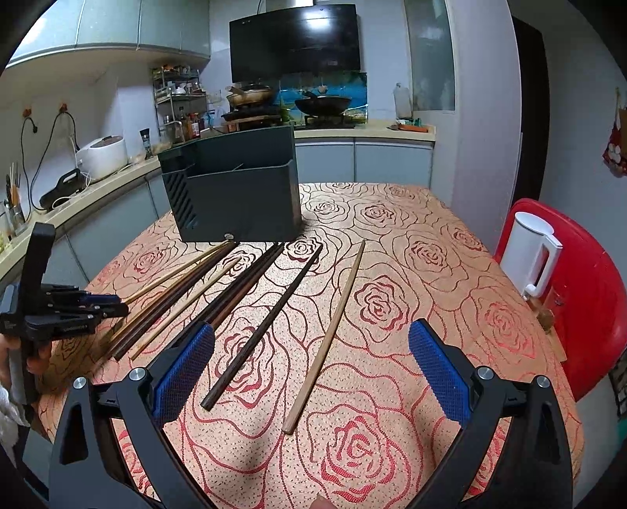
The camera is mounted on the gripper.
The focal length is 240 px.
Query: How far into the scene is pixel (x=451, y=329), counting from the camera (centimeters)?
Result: 19.7 centimeters or so.
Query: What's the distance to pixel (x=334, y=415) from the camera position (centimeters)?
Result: Its depth is about 14.5 centimeters.
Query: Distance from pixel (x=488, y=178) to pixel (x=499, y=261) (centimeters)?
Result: About 34.0 centimeters, straight-line.
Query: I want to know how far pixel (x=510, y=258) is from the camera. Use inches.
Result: Estimated at 20.0 inches.
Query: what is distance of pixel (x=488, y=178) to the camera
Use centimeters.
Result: Around 73.6 centimeters.
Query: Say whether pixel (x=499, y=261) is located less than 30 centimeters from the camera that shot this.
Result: No
